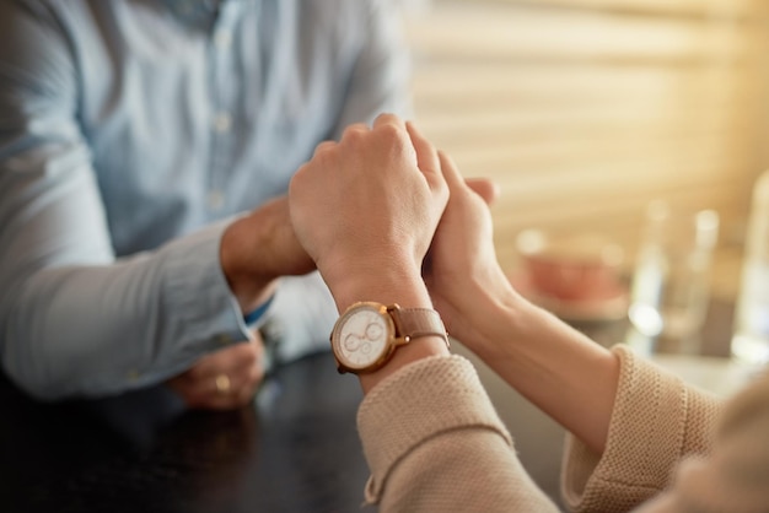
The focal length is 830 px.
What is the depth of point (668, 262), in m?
1.33
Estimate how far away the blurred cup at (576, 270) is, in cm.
132.7
